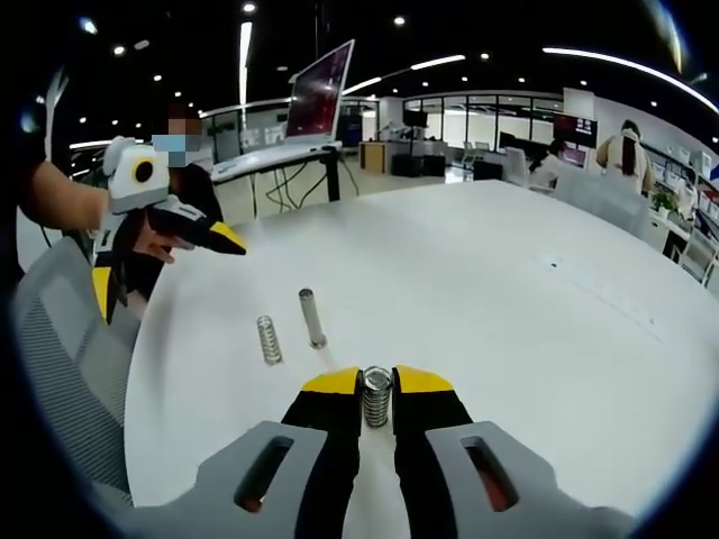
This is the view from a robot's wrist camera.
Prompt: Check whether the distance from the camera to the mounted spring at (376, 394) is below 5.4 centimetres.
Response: No

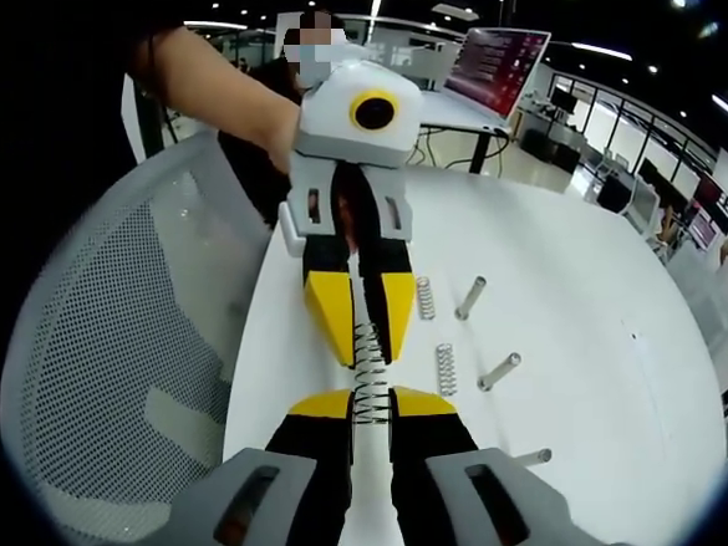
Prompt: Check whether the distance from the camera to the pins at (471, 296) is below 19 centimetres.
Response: No

